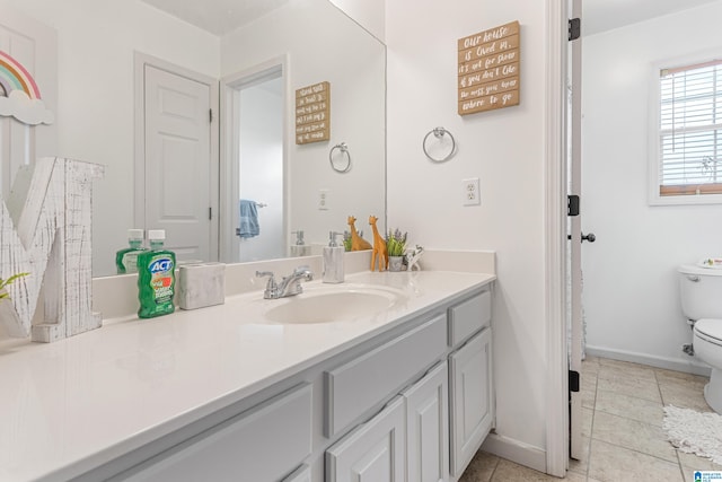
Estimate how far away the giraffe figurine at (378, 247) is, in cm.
173.7
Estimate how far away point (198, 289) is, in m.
0.969
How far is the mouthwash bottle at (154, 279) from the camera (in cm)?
86.0
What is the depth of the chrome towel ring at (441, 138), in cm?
167.9
